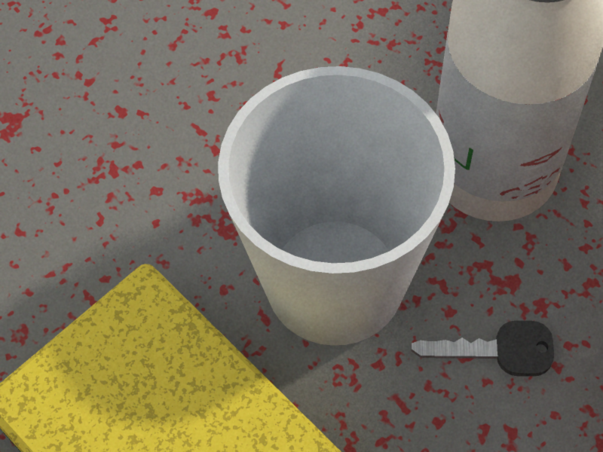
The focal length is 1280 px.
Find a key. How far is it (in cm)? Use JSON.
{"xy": [505, 349], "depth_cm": 41.8}
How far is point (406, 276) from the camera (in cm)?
37.9
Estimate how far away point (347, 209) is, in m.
0.432
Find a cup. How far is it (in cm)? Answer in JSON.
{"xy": [336, 196], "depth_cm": 42.6}
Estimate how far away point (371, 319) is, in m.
0.402
